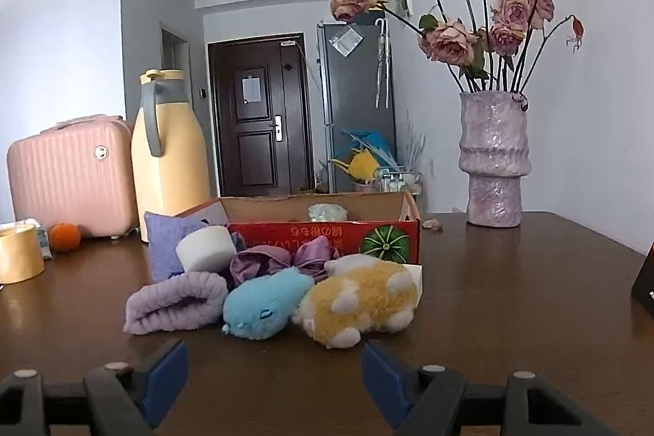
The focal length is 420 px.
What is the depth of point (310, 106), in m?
4.799
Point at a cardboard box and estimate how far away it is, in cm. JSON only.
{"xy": [276, 225], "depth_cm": 48.6}
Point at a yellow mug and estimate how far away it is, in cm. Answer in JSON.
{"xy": [14, 250], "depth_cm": 56.2}
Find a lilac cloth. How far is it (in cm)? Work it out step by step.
Pixel: (189, 301)
Edges: (172, 277), (177, 330)
Apparent span = sqrt((177 - 172)^2 + (330 - 277)^2) = 53 px
Actual span: about 5.1 cm
Distance from the camera = focal length * actual span / apparent span = 420 * 5.1 / 53 = 40.4 cm
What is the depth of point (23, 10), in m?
2.681
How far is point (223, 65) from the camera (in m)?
4.800
